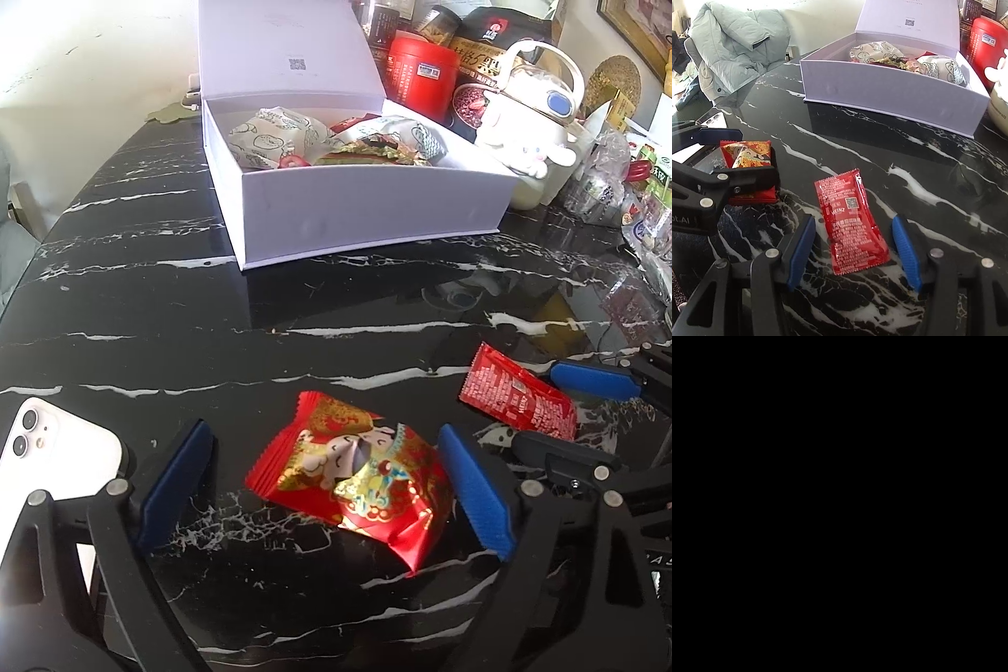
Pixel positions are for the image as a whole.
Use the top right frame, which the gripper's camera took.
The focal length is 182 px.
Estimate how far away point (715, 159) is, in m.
0.168
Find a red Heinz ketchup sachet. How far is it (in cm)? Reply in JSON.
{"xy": [852, 223], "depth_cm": 12.2}
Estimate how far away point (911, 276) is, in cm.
7.4
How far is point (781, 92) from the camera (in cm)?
25.0
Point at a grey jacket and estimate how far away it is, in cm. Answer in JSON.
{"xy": [732, 52], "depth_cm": 52.4}
